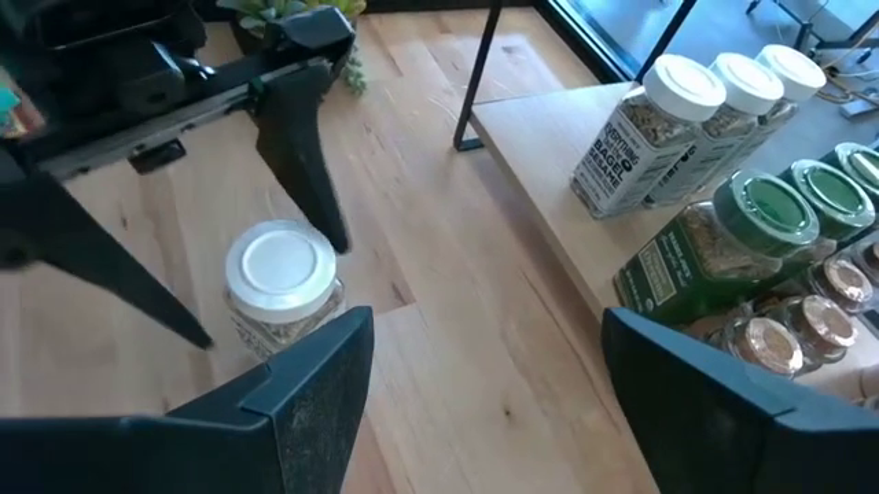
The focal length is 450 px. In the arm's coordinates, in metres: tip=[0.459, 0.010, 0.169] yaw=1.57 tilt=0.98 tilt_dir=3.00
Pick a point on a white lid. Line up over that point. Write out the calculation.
White lid: pixel (282, 254)
Where the gripper would land: (403, 455)
Error right in the picture ≈ -0.068 m
Error up in the picture ≈ 0.058 m
Picture right, in the arm's axes = (cos(yaw), sin(yaw)) = (cos(1.57), sin(1.57)) = (0.001, 1.000)
Picture up, in the arm's axes = (-sin(yaw), cos(yaw)) = (-1.000, 0.001)
Move = error right × picture right + error up × picture up = -0.068 × (0.001, 1.000) + 0.058 × (-1.000, 0.001) = (-0.058, -0.068) m
Goal = tip + move = (0.459, 0.010) + (-0.058, -0.068) = (0.401, -0.058) m
Distance to move = √((-0.058)² + (-0.068)²) = 0.089 m
Lined up to begin with (within 0.02 m)? 0.089 ≥ 0.02, so no
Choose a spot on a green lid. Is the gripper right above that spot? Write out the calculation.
Green lid: pixel (767, 217)
Where the gripper would land: (403, 455)
Error right in the picture ≈ 0.143 m
Error up in the picture ≈ 0.079 m
Picture right, in the arm's axes = (cos(yaw), sin(yaw)) = (cos(1.57), sin(1.57)) = (0.001, 1.000)
Picture up, in the arm's axes = (-sin(yaw), cos(yaw)) = (-1.000, 0.001)
Move = error right × picture right + error up × picture up = 0.143 × (0.001, 1.000) + 0.079 × (-1.000, 0.001) = (-0.079, 0.143) m
Goal = tip + move = (0.459, 0.010) + (-0.079, 0.143) = (0.380, 0.153) m
Distance to move = √((-0.079)² + 0.143²) = 0.163 m
Lined up (within 0.02 m)? 0.163 ≥ 0.02, so no
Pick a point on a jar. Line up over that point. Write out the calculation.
Jar: pixel (646, 137)
Where the gripper would land: (403, 455)
Error right in the picture ≈ 0.123 m
Error up in the picture ≈ 0.160 m
Picture right, in the arm's axes = (cos(yaw), sin(yaw)) = (cos(1.57), sin(1.57)) = (0.001, 1.000)
Picture up, in the arm's axes = (-sin(yaw), cos(yaw)) = (-1.000, 0.001)
Move = error right × picture right + error up × picture up = 0.123 × (0.001, 1.000) + 0.160 × (-1.000, 0.001) = (-0.160, 0.123) m
Goal = tip + move = (0.459, 0.010) + (-0.160, 0.123) = (0.299, 0.133) m
Distance to move = √((-0.160)² + 0.123²) = 0.202 m
Lined up to begin with (within 0.02 m)? 0.202 ≥ 0.02, so no
